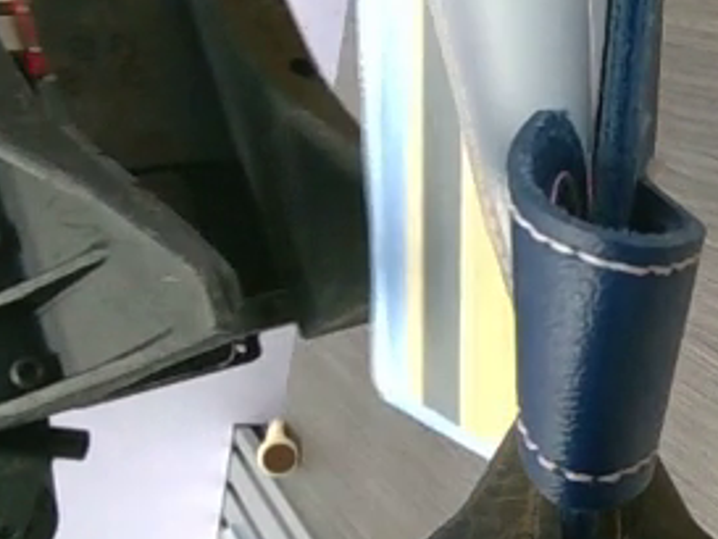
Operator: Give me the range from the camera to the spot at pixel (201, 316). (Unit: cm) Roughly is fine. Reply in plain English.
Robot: 21 cm.
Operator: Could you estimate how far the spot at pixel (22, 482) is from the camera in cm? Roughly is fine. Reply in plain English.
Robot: Roughly 37 cm from the viewpoint.
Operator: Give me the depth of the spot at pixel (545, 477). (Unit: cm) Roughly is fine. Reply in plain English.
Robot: The depth is 10 cm.
